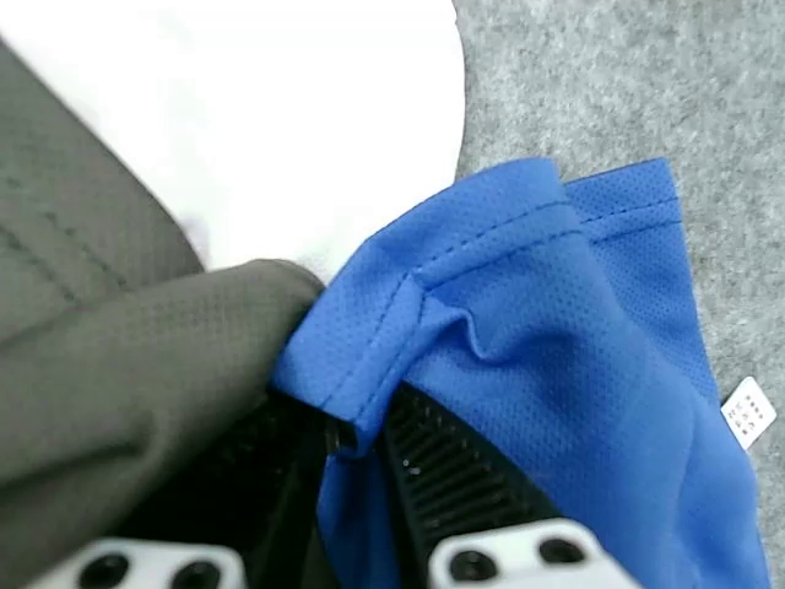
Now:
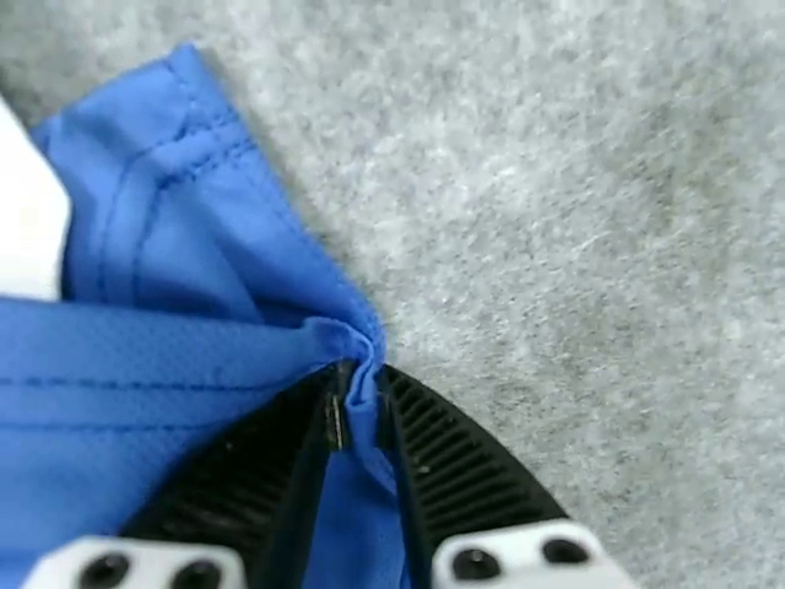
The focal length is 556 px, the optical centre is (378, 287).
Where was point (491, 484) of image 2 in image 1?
on the gripper
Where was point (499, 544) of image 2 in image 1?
on the gripper
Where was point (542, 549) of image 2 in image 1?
on the gripper
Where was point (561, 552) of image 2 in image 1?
on the gripper
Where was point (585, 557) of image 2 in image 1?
on the gripper
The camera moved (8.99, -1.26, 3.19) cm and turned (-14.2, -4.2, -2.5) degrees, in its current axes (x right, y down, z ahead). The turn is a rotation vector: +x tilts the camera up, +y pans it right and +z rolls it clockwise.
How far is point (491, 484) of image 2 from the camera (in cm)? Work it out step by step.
Same point in image 1: it moves with the camera, so can't triangulate
Depth by eye ≈ 9.0 cm
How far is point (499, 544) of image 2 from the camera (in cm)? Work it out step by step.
Same point in image 1: it moves with the camera, so can't triangulate
Depth by eye ≈ 7.6 cm
